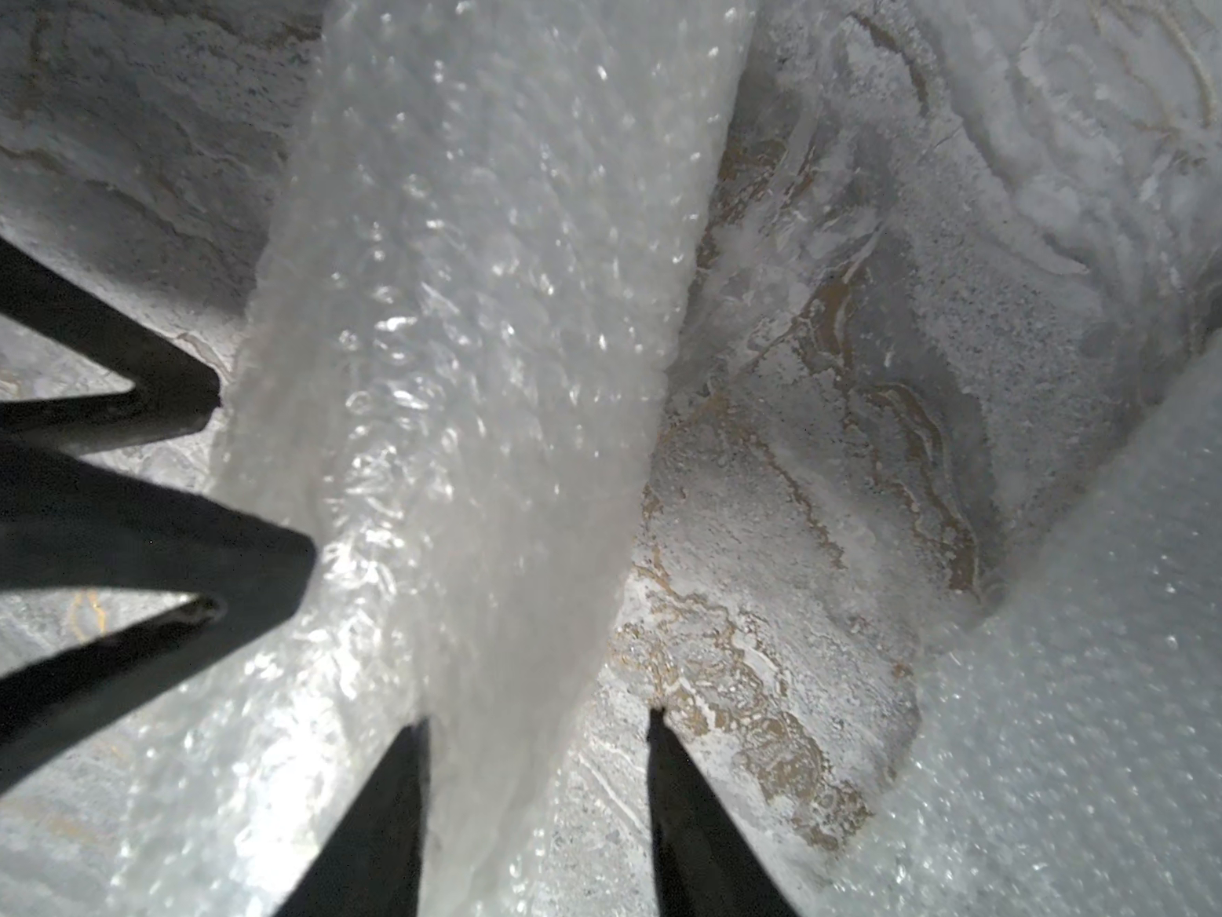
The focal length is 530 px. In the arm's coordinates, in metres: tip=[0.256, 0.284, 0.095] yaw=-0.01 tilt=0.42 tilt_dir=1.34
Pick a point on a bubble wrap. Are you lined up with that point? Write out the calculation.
Bubble wrap: pixel (1110, 793)
Spot straight below the gripper: (526, 608)
Error right in the picture ≈ 0.230 m
Error up in the picture ≈ -0.073 m
Picture right, in the arm's axes = (cos(yaw), sin(yaw)) = (cos(-0.01), sin(-0.01)) = (1.000, -0.010)
Picture up, in the arm's axes = (-sin(yaw), cos(yaw)) = (0.010, 1.000)
Move = error right · picture right + error up · picture up = 0.230 · (1.000, -0.010) + (-0.073) · (0.010, 1.000) = (0.229, -0.075) m
Target = tip + move = (0.256, 0.284) + (0.229, -0.075) = (0.485, 0.209) m
Distance to move = √(0.229² + (-0.075)²) = 0.241 m
Lined up (within 0.02 m)? 0.241 ≥ 0.02, so no
